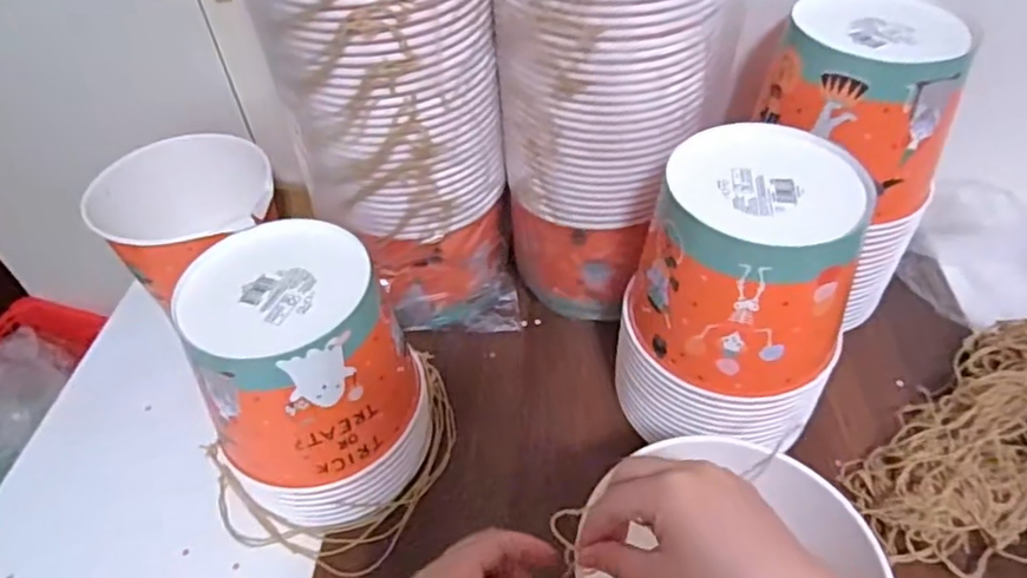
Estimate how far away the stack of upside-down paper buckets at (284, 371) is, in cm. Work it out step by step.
Edge pixels: (253, 227), (362, 516)
Real size ≈ 23.3 cm
Size in pixels = √((362 - 253)² + (516 - 227)²) = 309 px
Focal length ≈ 680 px
Distance from the camera = focal length × real size / size in pixels = 680 × 23.3 / 309 = 51.3 cm
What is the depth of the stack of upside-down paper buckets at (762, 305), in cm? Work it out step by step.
Edge pixels: (779, 124), (706, 435)
Real size ≈ 24.3 cm
Size in pixels = √((779 - 706)² + (435 - 124)²) = 319 px
Distance from the camera = focal length × real size / size in pixels = 680 × 24.3 / 319 = 51.8 cm
